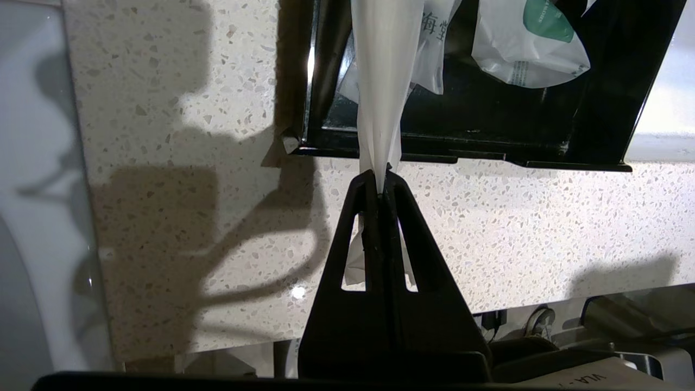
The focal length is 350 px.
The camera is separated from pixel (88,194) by 187 mm.
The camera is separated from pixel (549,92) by 235 mm.
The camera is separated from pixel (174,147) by 191 mm.
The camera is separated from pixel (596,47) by 229 mm.
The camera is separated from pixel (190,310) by 222 mm.
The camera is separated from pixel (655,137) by 290 mm.
